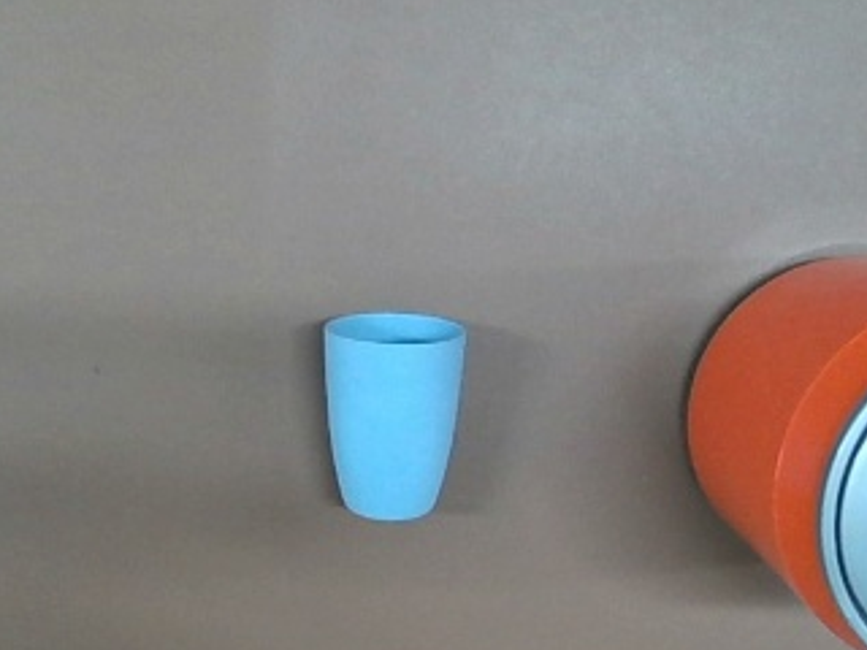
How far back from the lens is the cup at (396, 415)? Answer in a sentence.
The distance from the camera to the cup at (396, 415) is 562 mm.
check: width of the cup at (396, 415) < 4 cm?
nope
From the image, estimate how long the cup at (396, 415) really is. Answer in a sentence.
The longest side of the cup at (396, 415) is approximately 121 mm.
